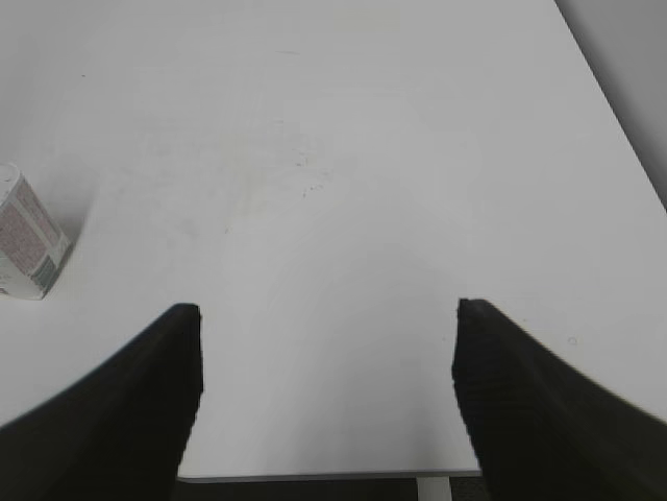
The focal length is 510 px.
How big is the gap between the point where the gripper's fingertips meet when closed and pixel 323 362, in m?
0.250

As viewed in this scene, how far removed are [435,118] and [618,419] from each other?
1.520ft

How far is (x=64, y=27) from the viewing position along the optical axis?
604 millimetres

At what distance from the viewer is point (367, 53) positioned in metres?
0.574

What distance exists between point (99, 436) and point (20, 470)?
0.011 m

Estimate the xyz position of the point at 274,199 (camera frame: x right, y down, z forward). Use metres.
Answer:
(-0.054, -0.028, 0.449)

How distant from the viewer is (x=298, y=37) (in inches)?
23.35

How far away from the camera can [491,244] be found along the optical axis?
421 millimetres

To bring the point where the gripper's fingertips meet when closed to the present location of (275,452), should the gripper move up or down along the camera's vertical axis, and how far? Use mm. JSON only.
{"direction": "down", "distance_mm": 115}

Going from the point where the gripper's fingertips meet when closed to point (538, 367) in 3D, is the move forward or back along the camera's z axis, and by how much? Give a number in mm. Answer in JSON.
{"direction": "back", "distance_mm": 33}

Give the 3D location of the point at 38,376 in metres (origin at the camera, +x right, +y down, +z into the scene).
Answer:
(-0.206, 0.100, 0.357)

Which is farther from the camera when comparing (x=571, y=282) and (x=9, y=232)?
(x=571, y=282)

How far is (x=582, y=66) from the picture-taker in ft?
1.829

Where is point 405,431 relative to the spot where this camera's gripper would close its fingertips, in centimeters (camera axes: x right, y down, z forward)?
(4.7, 10.5, 21.4)

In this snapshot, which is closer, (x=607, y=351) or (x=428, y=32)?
(x=607, y=351)

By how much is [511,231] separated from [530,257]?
0.028 m

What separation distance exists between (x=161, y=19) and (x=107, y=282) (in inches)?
14.29

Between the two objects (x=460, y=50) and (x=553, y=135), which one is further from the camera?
(x=460, y=50)

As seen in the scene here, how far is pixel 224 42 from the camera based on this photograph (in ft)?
1.925

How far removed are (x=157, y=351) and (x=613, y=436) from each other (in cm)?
7.4

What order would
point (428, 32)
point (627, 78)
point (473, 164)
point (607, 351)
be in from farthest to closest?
point (428, 32)
point (627, 78)
point (473, 164)
point (607, 351)

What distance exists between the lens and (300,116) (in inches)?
20.18

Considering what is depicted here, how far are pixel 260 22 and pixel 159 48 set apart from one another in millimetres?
120

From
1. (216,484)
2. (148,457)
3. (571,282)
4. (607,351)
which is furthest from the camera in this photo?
(571,282)

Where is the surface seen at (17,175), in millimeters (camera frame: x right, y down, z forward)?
(-209, -36, 338)

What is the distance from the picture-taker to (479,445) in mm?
107

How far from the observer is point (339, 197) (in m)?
0.451
